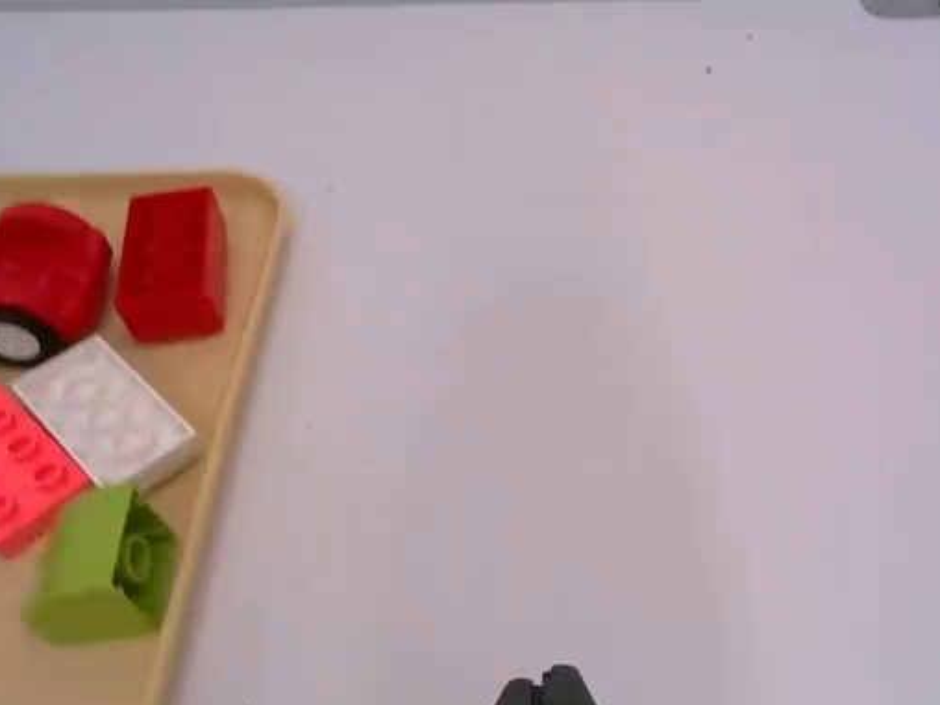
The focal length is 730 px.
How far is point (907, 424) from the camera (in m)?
0.250
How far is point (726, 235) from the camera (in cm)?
30.8
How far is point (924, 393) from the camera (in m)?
0.258
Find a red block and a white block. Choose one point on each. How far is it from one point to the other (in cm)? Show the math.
Red block: at (174, 265), depth ≈ 24.7 cm
White block: at (110, 411), depth ≈ 23.0 cm
Offset in the image plane ≈ 5.3 cm
Depth offset = 24.7 - 23.0 = 1.7 cm
Total distance = √(offset in the image plane² + depth offset²) = √(5.3² + 1.7²) = 5.6 cm
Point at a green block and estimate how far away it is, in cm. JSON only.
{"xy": [110, 567], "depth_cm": 18.4}
